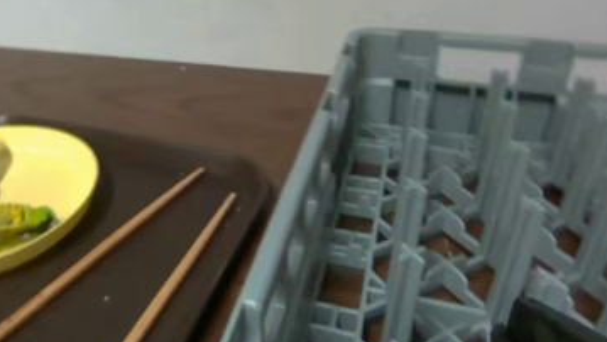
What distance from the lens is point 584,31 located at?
55.1cm

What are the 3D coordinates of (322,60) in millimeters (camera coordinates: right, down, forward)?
(18, -121, 605)

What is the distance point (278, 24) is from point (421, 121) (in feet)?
0.68

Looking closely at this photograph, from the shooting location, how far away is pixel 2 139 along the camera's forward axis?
1.429 feet

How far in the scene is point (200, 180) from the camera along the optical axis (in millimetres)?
430

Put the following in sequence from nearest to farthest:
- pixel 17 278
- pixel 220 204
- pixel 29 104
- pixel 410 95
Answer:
pixel 17 278 → pixel 220 204 → pixel 410 95 → pixel 29 104

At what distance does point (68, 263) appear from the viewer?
13.53 inches

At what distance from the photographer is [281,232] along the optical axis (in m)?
0.23

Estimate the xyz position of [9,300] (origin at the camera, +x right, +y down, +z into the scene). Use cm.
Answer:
(-17.9, 7.9, 31.4)

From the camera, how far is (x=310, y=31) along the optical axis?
590 mm

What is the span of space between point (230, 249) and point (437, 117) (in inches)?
8.76

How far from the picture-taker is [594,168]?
376 millimetres

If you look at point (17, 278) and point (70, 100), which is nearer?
point (17, 278)

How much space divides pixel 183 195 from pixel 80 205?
0.261ft

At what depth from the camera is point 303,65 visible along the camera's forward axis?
61.2 centimetres

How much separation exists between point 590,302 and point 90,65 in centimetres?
54.8

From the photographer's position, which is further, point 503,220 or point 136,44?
point 136,44
